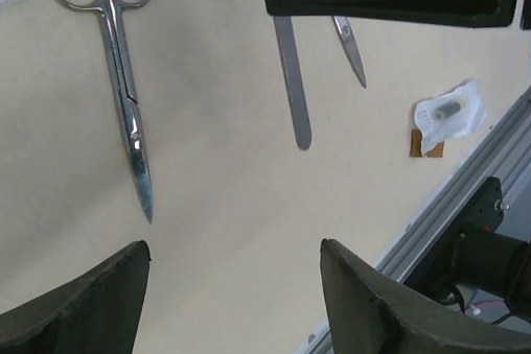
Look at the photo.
1. Which way must you shift to be aligned with the small white packet at column 444, row 117: left or right?
Hmm, right.
2. How far forward along the tool axis does the small white packet at column 444, row 117 sit relative to the gripper's fingertips? No need to be exact.
Roughly 8 inches ahead of the tips.
3. Should the TCP slide left or right to align with the scissors at column 108, row 6?
Should be left.
